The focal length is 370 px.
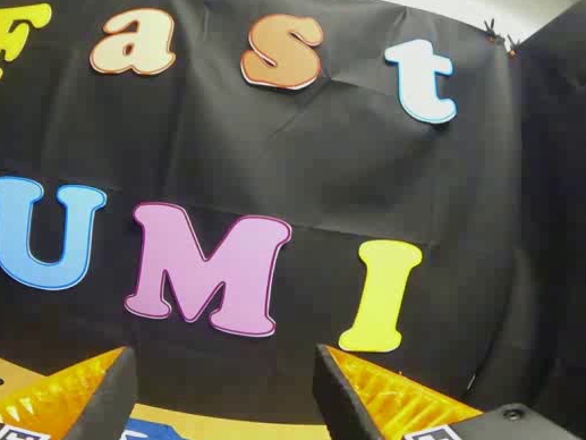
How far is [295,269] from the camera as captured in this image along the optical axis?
0.82 metres

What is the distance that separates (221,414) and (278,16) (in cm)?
122.1

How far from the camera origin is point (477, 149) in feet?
2.90

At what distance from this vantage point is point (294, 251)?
32.22 inches

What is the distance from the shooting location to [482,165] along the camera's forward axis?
881 mm

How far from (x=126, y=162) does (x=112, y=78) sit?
26.8cm

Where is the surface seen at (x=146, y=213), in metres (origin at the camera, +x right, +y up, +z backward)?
(-0.337, 0.014, -0.796)

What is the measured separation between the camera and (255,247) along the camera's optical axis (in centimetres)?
81.0

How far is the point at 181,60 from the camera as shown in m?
0.81

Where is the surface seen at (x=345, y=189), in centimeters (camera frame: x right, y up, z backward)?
(12.2, 7.7, -83.7)

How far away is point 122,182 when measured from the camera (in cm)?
79.4

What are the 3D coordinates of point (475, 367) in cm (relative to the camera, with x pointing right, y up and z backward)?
(53.5, -47.3, -86.3)

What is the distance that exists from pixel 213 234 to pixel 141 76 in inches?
19.43

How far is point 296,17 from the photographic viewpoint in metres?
0.86

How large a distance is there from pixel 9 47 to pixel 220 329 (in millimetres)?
1108

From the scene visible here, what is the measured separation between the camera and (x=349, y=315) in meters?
0.83

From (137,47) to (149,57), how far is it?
5.6 cm

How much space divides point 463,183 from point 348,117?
354 mm
